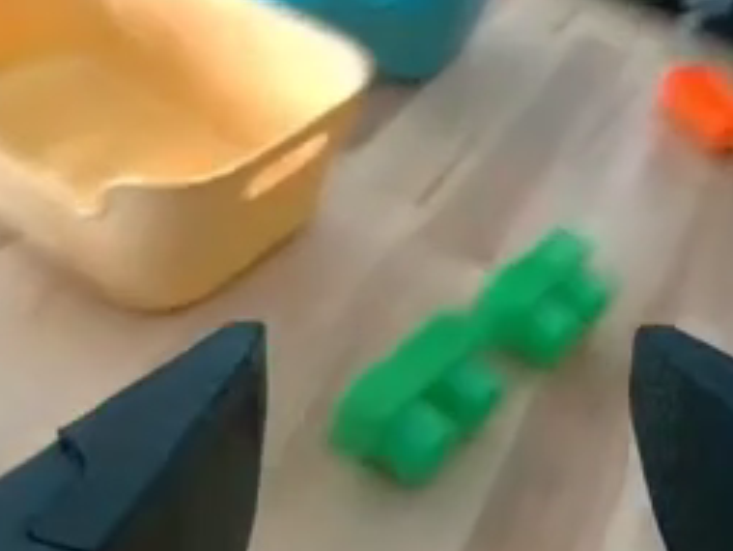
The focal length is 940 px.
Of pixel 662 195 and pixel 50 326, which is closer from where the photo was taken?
pixel 50 326

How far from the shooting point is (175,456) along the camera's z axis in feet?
0.239

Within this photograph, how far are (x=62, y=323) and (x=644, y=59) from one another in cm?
44.6

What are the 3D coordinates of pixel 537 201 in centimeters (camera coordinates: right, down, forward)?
(9.0, -3.9, 49.1)

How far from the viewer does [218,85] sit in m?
0.462

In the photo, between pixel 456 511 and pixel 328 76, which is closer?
pixel 456 511

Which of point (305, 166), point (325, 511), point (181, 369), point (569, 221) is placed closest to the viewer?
point (181, 369)

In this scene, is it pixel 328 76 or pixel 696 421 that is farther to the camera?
pixel 328 76

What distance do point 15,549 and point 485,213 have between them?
1.394ft

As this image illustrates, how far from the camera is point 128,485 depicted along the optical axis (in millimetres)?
68

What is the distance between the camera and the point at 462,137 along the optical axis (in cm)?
52.4

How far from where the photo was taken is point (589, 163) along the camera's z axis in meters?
0.527

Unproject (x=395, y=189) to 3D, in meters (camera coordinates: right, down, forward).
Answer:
(0.015, -0.044, 0.475)

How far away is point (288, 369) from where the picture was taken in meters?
0.374

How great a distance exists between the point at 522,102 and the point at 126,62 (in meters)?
0.234

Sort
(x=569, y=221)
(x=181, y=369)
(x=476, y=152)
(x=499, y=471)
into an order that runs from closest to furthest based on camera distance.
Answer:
(x=181, y=369)
(x=499, y=471)
(x=569, y=221)
(x=476, y=152)

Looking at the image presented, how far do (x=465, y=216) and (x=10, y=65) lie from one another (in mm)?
245

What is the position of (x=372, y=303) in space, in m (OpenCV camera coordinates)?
(0.003, 0.011, 0.411)

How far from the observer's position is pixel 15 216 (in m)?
0.375

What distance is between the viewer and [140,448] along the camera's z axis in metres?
0.074

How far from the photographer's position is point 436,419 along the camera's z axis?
336 millimetres

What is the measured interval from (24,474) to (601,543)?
0.993 ft

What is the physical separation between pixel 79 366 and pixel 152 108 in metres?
0.173
